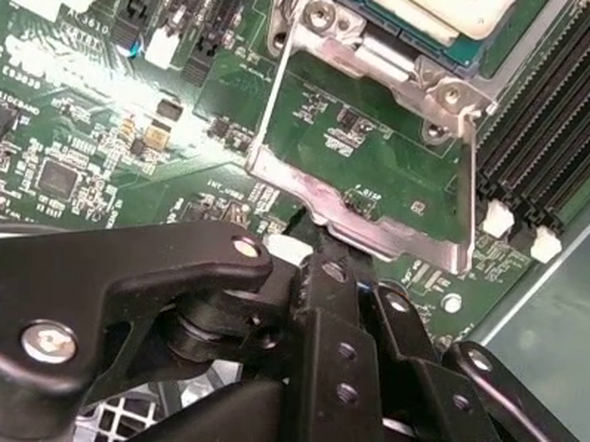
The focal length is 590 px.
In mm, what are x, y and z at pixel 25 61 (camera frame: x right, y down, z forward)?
(-80, -47, 176)

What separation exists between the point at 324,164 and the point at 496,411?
0.351 feet

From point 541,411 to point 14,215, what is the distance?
173 millimetres

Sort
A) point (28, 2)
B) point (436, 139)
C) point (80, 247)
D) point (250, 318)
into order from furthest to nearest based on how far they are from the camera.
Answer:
point (436, 139)
point (28, 2)
point (250, 318)
point (80, 247)

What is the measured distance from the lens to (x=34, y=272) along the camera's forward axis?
0.078 meters

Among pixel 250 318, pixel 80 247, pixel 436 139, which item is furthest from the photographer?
pixel 436 139

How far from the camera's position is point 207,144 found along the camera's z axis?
0.190 meters

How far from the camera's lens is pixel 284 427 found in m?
0.075

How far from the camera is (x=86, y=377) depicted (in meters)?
0.068

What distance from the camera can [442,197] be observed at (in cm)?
20.2

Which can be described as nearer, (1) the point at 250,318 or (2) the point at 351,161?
(1) the point at 250,318

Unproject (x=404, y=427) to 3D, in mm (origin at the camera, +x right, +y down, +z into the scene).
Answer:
(17, 33, 92)

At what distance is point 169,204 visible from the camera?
0.200 metres

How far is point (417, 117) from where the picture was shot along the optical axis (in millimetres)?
188

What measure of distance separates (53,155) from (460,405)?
15.1 centimetres

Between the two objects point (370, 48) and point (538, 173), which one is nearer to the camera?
point (370, 48)

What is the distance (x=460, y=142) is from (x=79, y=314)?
0.148 metres

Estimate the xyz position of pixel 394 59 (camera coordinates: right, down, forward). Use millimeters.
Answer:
(29, -46, 174)

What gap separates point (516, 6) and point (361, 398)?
0.136 m

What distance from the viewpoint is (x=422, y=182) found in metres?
0.199

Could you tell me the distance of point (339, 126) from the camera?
7.45 inches

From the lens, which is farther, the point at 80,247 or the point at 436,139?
the point at 436,139

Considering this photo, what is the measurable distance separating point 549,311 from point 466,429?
131mm
